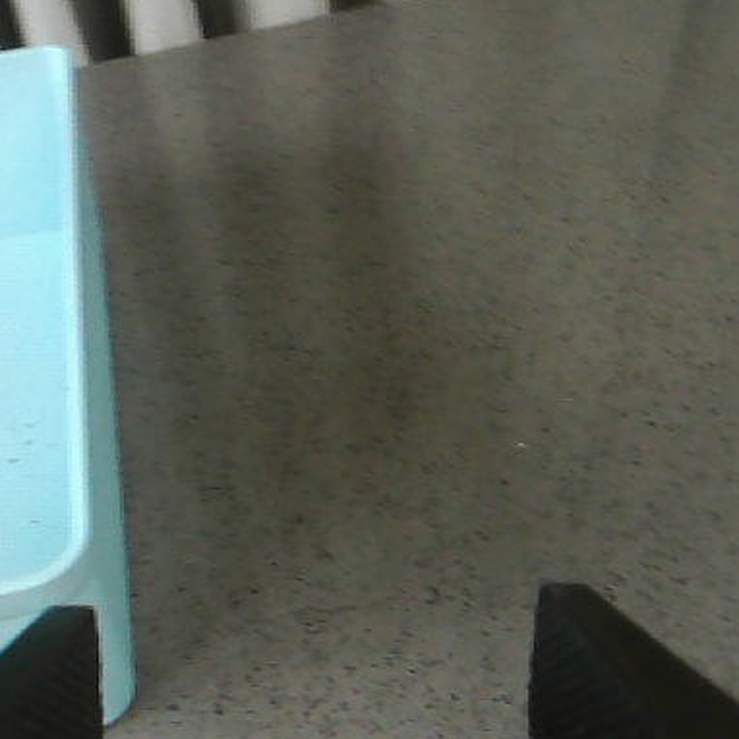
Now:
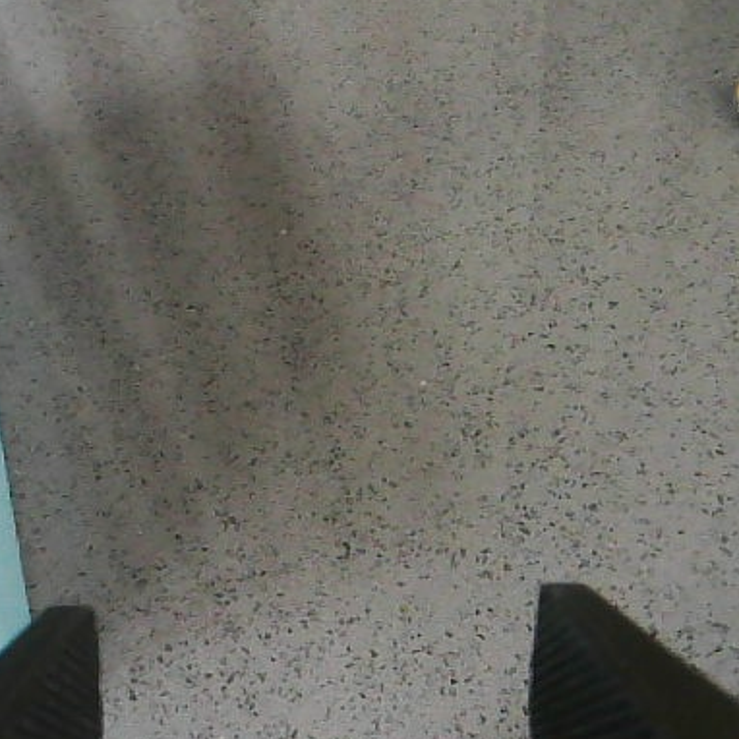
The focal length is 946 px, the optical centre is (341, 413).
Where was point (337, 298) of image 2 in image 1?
[445, 357]
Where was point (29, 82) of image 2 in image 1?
[174, 132]
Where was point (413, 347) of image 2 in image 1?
[515, 410]
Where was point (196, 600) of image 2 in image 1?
[287, 626]
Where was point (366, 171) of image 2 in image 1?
[482, 241]
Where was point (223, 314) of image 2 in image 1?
[335, 361]
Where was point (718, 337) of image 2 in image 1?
out of view
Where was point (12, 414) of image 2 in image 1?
[131, 433]
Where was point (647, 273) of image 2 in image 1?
out of view
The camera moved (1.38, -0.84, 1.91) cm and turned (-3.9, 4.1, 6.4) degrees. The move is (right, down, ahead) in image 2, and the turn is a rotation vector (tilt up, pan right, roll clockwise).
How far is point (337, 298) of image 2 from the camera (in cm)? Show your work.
Same point in image 1: (445, 357)
Lens distortion: small
Corrected for the turn = (445, 357) rotated by (3.9, -4.1, -6.4) degrees = (367, 285)
Parallax in x = 367 - 337 = 30 px
Pixels from centre = 367 - 341 = 26 px
Depth = (focal length · move right - pixels from centre · move ahead) / parallax = (946 · 1.38 - 26 · 1.91) / 30 = (1305.48 - 49.66) / 30 = 1255.82 / 30 = 41.9 cm
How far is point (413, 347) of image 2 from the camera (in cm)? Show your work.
Same point in image 1: (515, 410)
Lens distortion: small
Corrected for the turn = (515, 410) rotated by (3.9, -4.1, -6.4) degrees = (441, 330)
Parallax in x = 441 - 413 = 28 px
Pixels from centre = 441 - 341 = 100 px
Depth = (focal length · move right - pixels from centre · move ahead) / parallax = (946 · 1.38 - 100 · 1.91) / 28 = (1305.48 - 191) / 28 = 1114.48 / 28 = 39.8 cm
